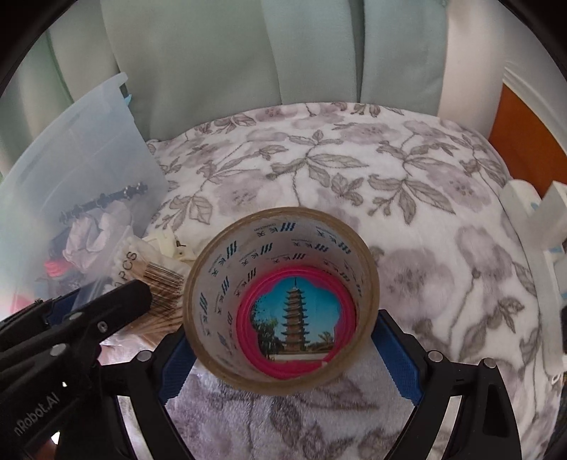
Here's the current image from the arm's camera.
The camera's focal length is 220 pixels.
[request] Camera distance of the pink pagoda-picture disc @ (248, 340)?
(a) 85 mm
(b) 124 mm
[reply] b
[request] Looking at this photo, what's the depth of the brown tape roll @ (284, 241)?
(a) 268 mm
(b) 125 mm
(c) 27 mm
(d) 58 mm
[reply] b
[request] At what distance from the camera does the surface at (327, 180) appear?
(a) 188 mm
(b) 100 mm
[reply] a
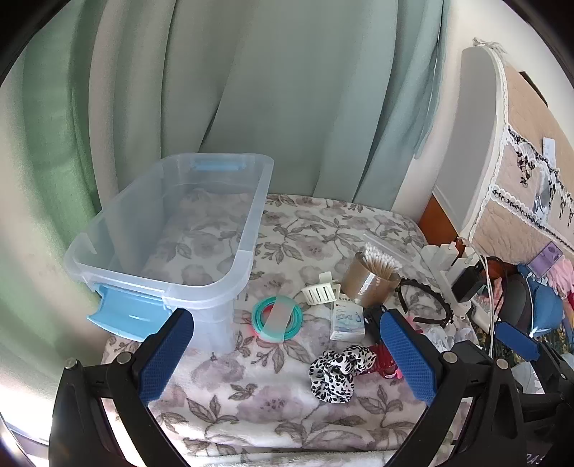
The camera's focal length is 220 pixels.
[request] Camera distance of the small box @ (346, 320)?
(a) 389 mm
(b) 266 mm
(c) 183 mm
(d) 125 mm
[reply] b
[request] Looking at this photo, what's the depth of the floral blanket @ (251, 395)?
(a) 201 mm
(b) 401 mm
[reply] a
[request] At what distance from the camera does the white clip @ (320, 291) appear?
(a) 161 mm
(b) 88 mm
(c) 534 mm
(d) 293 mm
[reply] d
